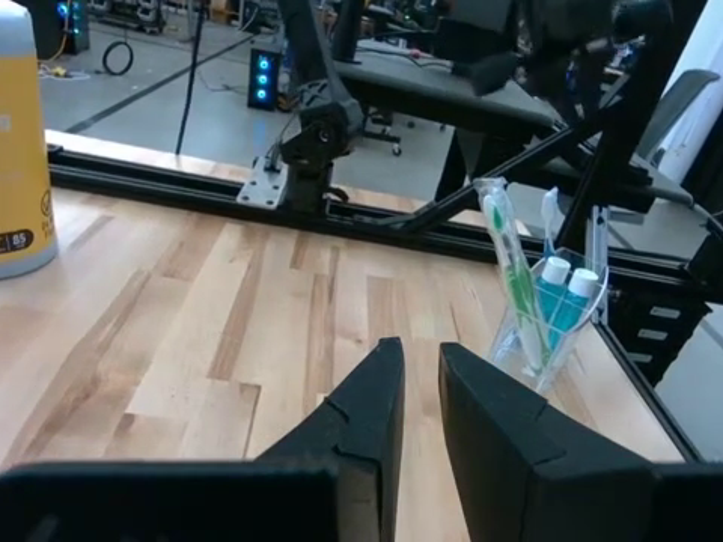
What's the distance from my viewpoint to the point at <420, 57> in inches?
47.5 inches.
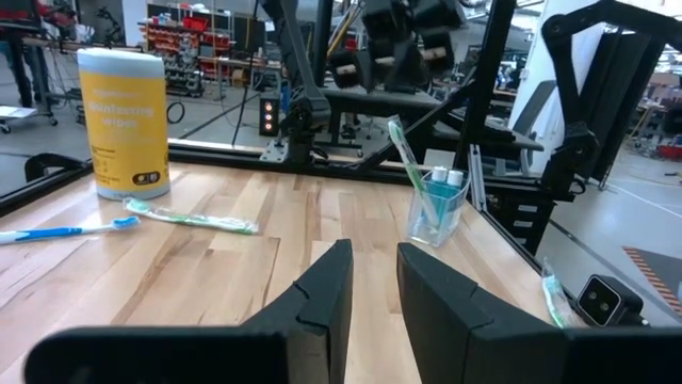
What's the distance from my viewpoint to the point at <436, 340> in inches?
2.9 inches.
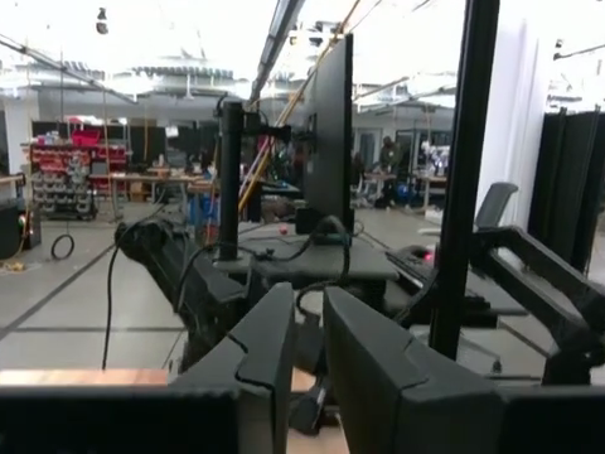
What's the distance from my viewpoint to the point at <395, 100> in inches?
213.5 inches.
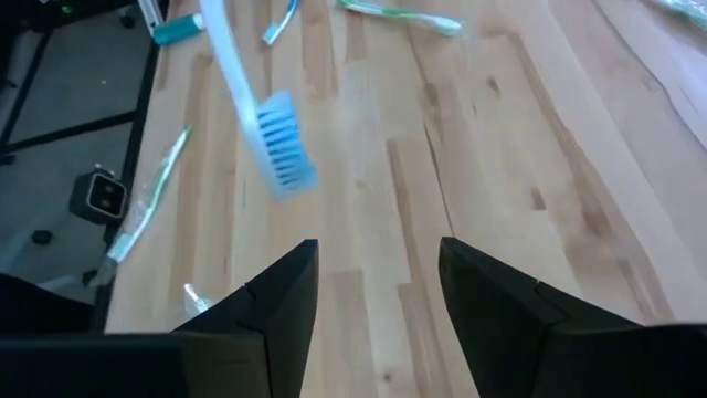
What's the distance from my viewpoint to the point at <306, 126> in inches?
16.8 inches.
